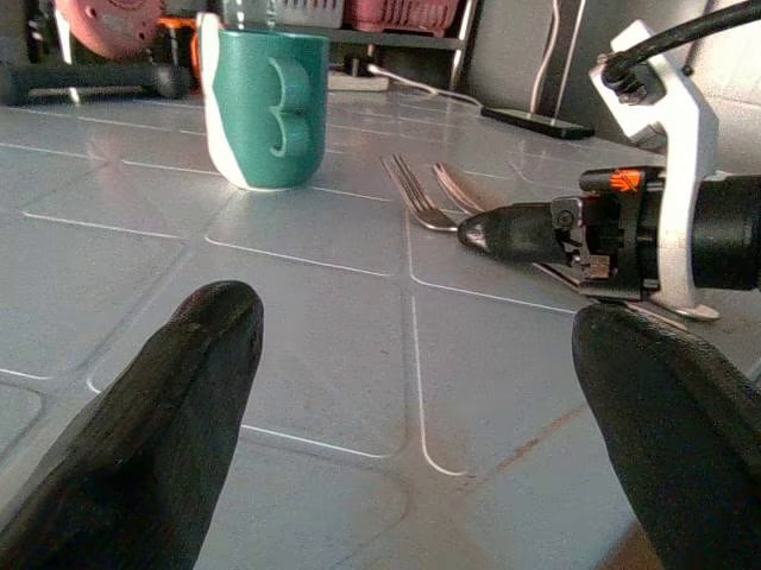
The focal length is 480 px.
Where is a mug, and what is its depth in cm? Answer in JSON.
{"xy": [264, 107], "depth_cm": 27.4}
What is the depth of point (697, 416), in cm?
6.7
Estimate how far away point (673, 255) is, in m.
0.189
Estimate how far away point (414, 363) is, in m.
0.176
